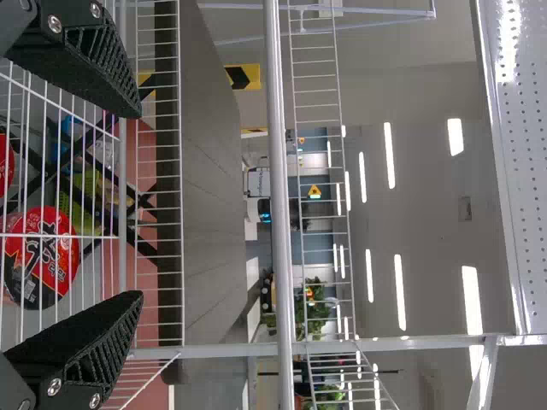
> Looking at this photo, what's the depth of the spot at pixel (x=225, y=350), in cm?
roughly 52.2 cm
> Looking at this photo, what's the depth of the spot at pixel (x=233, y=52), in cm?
roughly 167.0 cm
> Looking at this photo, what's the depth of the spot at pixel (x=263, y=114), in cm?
roughly 207.1 cm
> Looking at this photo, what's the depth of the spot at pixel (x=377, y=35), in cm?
roughly 161.4 cm
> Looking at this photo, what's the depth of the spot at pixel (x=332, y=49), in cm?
roughly 160.5 cm
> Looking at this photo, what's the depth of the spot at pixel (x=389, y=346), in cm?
roughly 51.5 cm
